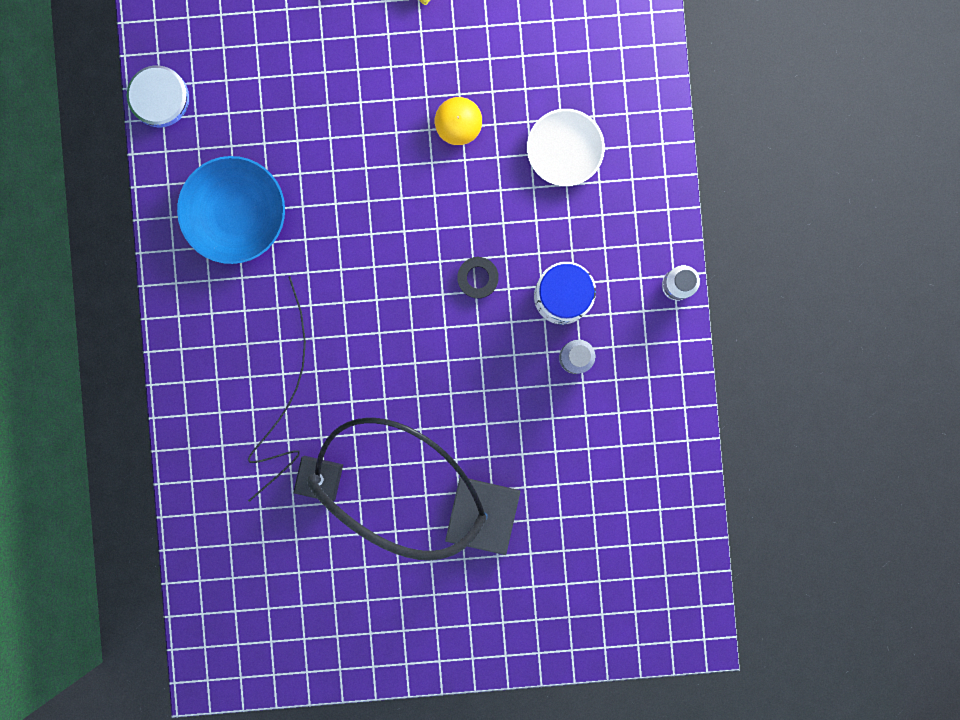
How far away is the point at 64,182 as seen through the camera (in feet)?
11.040

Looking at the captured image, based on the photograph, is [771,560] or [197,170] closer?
[197,170]

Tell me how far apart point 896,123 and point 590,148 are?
98.1 centimetres

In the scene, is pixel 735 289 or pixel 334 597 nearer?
pixel 334 597

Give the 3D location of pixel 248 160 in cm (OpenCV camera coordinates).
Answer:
(-32.8, -28.3, 257.3)

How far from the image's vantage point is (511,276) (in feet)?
8.598

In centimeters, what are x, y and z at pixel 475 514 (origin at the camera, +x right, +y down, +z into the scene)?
(-0.6, 22.0, 258.0)

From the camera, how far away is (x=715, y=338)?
3.362 m

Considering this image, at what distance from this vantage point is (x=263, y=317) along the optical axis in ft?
8.595

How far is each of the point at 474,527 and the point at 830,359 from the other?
1.087 meters

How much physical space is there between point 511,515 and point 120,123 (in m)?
1.252

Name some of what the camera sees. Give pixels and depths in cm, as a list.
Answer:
- bowl (565, 147): 262.0 cm
- jar (564, 293): 247.6 cm

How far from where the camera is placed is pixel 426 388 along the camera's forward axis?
2.618 meters

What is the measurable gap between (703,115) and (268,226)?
107.9 centimetres

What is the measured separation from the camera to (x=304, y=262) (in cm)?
262.1

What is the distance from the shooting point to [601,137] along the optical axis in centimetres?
259.2

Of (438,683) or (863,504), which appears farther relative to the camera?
(863,504)

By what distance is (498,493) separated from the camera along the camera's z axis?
2580 millimetres
